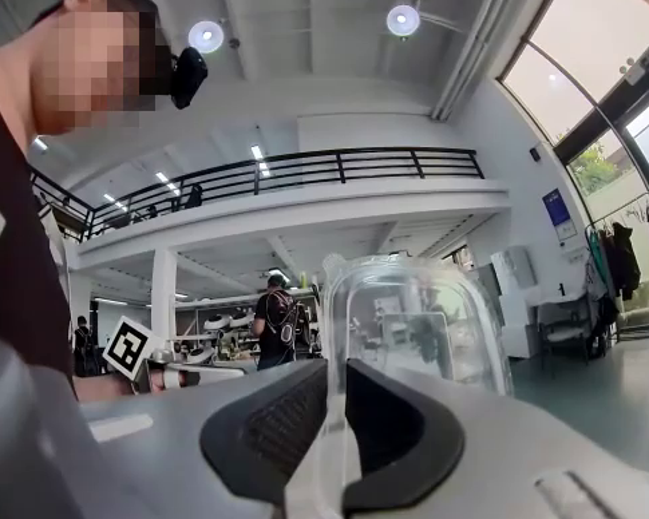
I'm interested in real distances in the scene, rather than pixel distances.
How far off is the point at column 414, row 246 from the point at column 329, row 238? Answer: 247.1 cm
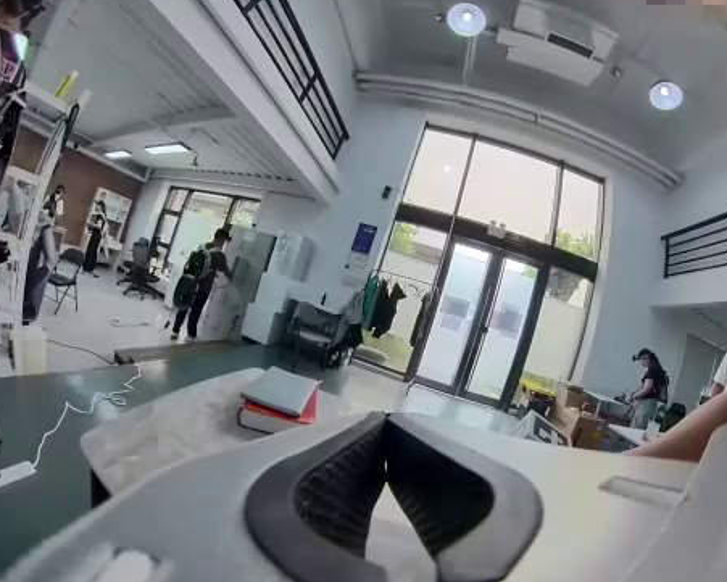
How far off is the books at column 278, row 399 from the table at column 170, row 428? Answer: 24.2 cm
